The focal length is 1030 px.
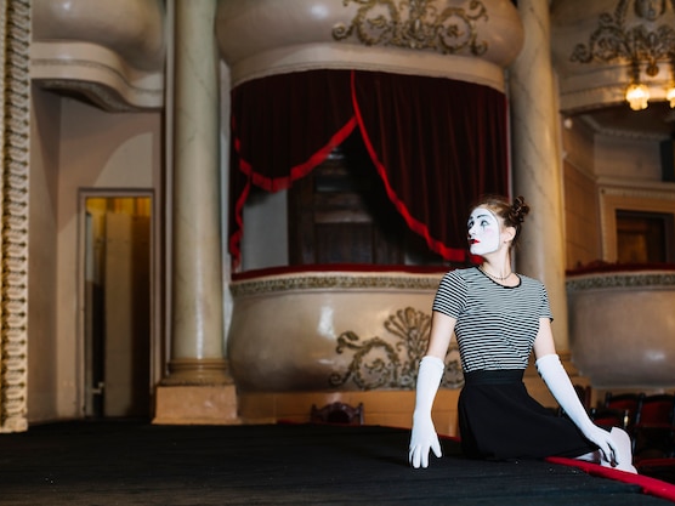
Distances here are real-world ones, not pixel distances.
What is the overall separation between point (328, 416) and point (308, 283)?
101 cm

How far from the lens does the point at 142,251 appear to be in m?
10.5

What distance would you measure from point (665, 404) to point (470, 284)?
11.6ft

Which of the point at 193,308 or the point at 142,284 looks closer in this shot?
the point at 193,308

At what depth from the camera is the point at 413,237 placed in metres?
8.92

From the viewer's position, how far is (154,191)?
9149 mm

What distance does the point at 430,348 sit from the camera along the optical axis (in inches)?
136

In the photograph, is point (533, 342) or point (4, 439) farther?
point (4, 439)

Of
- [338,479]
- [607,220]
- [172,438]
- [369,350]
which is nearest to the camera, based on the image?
[338,479]

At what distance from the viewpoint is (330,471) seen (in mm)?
3508

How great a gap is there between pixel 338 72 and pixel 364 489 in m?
5.53

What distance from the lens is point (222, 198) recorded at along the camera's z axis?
8.44m

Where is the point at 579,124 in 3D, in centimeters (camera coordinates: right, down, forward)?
(234, -124, 994)

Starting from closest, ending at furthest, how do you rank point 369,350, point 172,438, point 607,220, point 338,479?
point 338,479, point 172,438, point 369,350, point 607,220

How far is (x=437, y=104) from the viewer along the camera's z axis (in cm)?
820

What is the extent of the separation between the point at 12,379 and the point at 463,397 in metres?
4.82

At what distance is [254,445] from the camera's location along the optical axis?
198 inches

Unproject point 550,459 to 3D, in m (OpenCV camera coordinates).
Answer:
(0.71, 0.69, 3.43)

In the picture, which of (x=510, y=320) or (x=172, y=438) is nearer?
(x=510, y=320)

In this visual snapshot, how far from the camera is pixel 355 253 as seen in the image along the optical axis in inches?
349

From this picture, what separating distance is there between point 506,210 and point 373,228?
5.22 meters

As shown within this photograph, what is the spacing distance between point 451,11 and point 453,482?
230 inches

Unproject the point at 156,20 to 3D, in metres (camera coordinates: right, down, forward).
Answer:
(-1.50, -1.93, 8.57)
